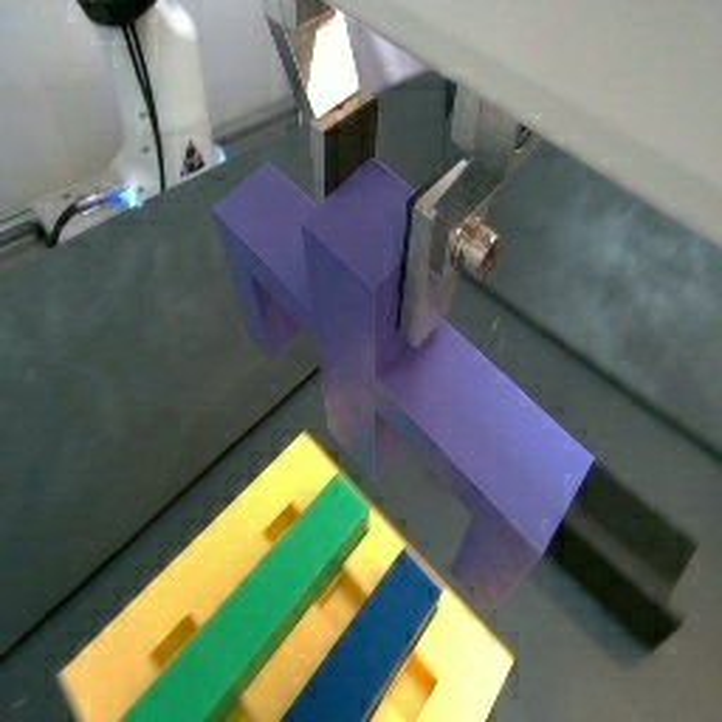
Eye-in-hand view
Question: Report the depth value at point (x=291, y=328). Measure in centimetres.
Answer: 23.4 centimetres.

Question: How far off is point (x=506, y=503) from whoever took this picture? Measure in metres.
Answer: 0.128 metres.

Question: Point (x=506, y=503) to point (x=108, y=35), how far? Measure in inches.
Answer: 22.1 inches.

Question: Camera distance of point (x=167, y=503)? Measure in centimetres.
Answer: 43.6 centimetres.

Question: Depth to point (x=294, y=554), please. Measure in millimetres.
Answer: 333 millimetres.

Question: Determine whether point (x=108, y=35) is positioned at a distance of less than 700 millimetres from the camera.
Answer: Yes.

